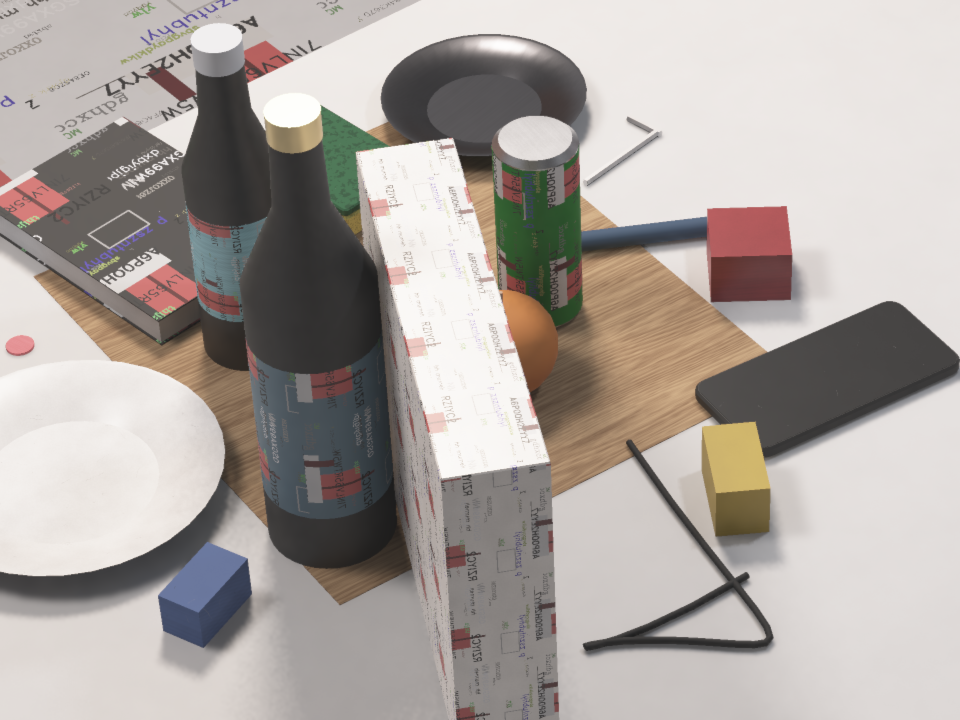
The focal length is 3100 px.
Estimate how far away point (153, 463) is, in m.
1.864
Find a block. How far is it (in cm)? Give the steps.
Pixel: (205, 594)
Endpoints: (169, 633), (240, 555)
Apparent size = sqrt((240 - 169)^2 + (633 - 555)^2) = 105 px
Real size: about 5.9 cm
Distance from the camera = focal length * real size / apparent size = 3100 * 5.9 / 105 = 174.2 cm
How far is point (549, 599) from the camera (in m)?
1.609
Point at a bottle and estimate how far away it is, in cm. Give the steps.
Pixel: (316, 359)
Endpoints: (245, 336), (381, 325)
Apparent size = sqrt((381 - 245)^2 + (336 - 325)^2) = 136 px
Real size: about 7.5 cm
Distance from the camera = focal length * real size / apparent size = 3100 * 7.5 / 136 = 171.0 cm
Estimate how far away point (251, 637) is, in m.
1.758
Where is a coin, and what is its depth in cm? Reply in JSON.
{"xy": [20, 345], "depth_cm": 195.6}
